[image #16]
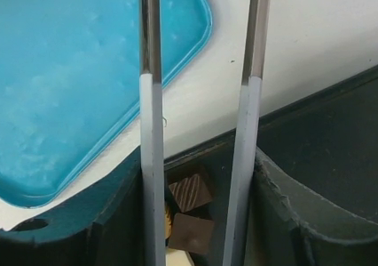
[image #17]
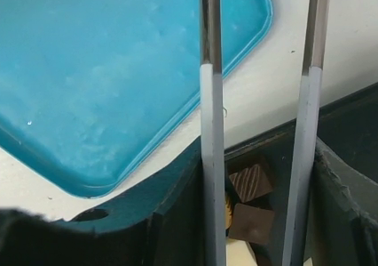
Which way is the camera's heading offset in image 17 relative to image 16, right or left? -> Left
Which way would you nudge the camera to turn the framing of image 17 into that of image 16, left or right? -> Right
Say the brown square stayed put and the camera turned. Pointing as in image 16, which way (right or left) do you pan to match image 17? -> Left
